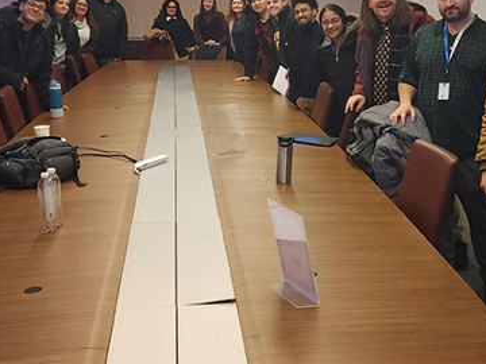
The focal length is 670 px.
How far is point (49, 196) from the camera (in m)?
2.02
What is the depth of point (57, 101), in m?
3.71
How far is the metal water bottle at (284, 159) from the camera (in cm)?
248.2
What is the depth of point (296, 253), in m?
1.54
